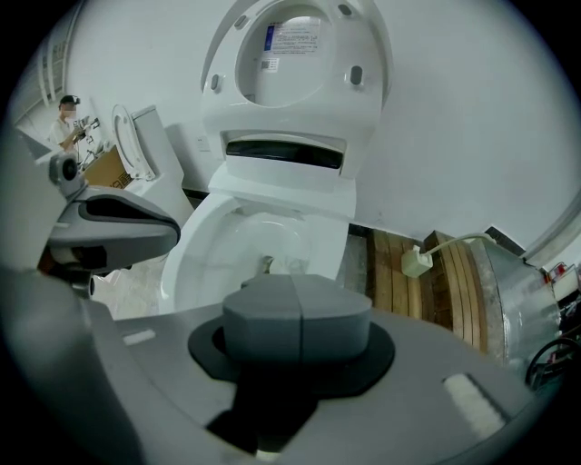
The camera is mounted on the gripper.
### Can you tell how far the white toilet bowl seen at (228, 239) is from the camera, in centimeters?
approximately 41.1 cm

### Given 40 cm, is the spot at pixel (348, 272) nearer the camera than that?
no

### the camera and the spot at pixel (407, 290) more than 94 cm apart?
no

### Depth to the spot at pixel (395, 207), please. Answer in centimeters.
approximately 54.2 cm

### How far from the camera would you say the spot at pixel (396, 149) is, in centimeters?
approximately 36.4 cm

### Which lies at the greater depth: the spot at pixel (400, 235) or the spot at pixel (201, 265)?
the spot at pixel (400, 235)

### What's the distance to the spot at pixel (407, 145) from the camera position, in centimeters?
approximately 33.8 cm

